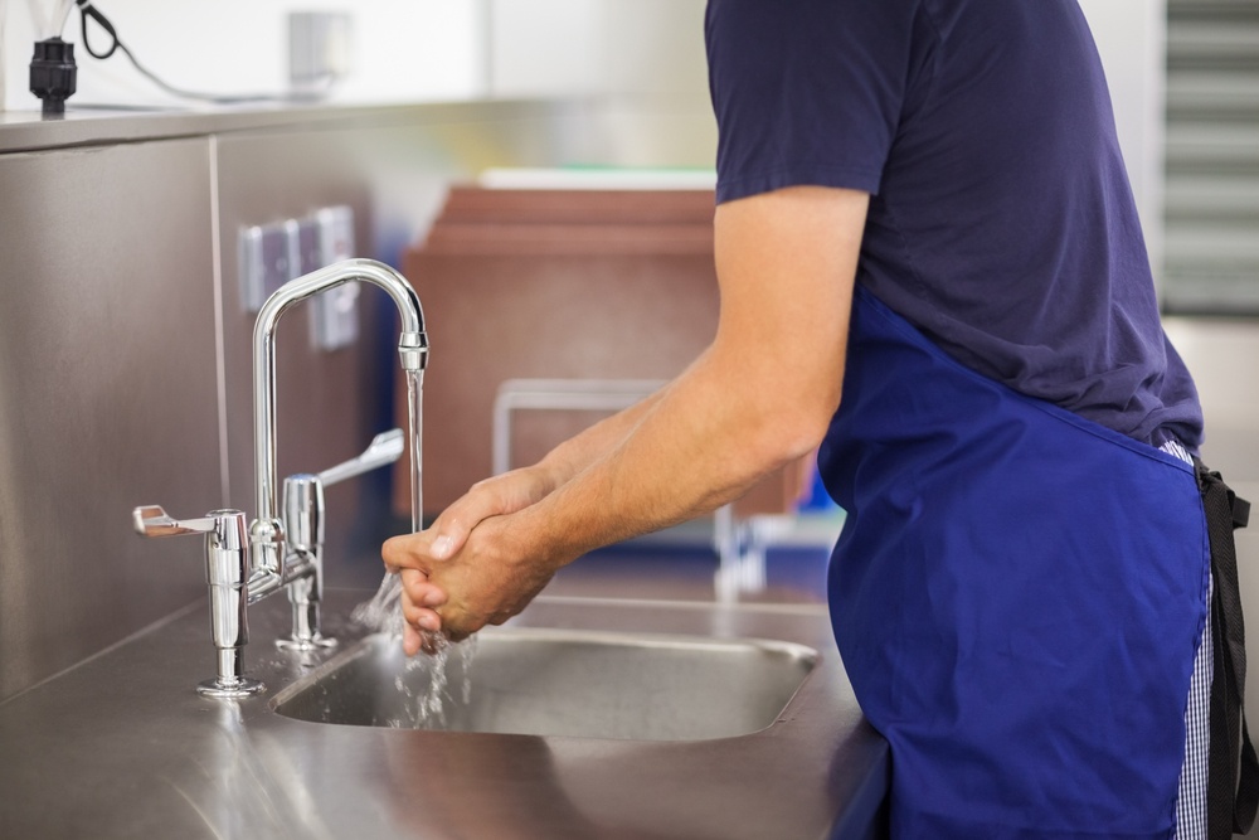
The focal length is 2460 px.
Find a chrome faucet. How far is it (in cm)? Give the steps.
Location: (302, 520)
Endpoints: (212, 694), (366, 260)
Size in pixels = sqrt((366 - 212)^2 + (694 - 260)^2) = 461 px
Real size: about 33.9 cm
Distance from the camera = focal length * real size / size in pixels = 2460 * 33.9 / 461 = 180.9 cm
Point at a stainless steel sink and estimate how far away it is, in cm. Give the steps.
Location: (558, 685)
Endpoints: (278, 693), (807, 674)
Size in pixels = sqrt((807 - 278)^2 + (693 - 674)^2) = 529 px
Real size: about 43.6 cm
Distance from the camera = focal length * real size / size in pixels = 2460 * 43.6 / 529 = 202.8 cm
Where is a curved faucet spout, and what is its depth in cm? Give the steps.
Location: (266, 373)
Endpoints: (256, 562), (369, 260)
Size in pixels = sqrt((369 - 256)^2 + (562 - 260)^2) = 322 px
Real size: about 23.5 cm
Distance from the camera = focal length * real size / size in pixels = 2460 * 23.5 / 322 = 179.5 cm
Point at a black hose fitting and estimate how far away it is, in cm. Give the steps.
Location: (53, 73)
Endpoints: (53, 38), (53, 113)
Size in pixels = 113 - 38 = 75 px
Real size: about 5.8 cm
Distance from the camera = focal length * real size / size in pixels = 2460 * 5.8 / 75 = 190.2 cm
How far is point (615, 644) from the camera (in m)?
2.03
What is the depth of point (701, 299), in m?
2.31
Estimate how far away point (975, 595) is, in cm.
166.4
